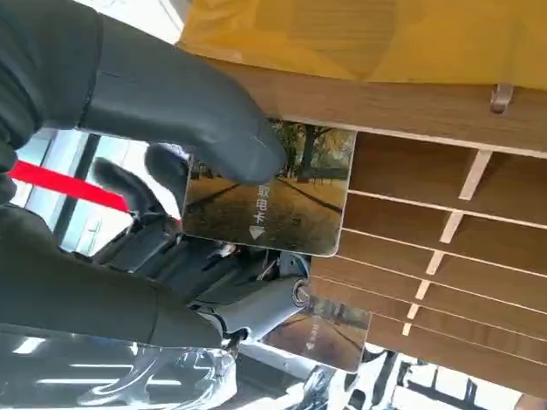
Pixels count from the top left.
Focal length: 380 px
real distance the spot at column 340, row 394 to the spot at column 492, row 343: 1884 mm.
camera-nearest of the spot at column 340, row 394 and the spot at column 397, row 340: The spot at column 397, row 340.
camera depth of the spot at column 414, row 264: 194 mm.
